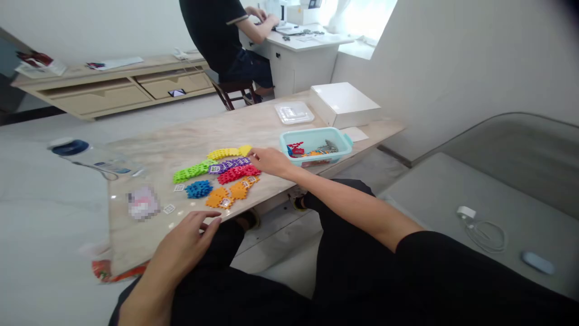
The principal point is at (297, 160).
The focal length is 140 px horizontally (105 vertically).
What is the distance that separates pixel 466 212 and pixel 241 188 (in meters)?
0.873

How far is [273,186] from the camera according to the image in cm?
54.1

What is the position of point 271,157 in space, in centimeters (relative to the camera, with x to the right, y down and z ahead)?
(-6.6, -1.2, 37.1)

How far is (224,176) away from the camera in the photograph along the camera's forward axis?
1.796ft

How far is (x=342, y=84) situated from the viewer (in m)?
0.803

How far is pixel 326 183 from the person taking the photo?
30.4cm

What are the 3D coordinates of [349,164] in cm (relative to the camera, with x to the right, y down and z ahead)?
(31.8, 3.2, 87.3)

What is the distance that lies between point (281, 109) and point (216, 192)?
0.659 m

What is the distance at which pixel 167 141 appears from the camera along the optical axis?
0.643 meters

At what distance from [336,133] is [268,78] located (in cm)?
100.5

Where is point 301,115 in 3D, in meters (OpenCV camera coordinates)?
(0.024, -0.333, 0.798)

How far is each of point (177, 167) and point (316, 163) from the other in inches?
22.02

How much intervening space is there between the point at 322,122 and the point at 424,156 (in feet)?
2.386

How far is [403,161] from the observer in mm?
1143

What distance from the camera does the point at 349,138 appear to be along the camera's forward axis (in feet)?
1.746

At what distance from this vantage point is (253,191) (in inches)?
20.61

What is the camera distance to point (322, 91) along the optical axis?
29.84 inches

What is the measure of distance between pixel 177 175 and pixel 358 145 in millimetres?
772
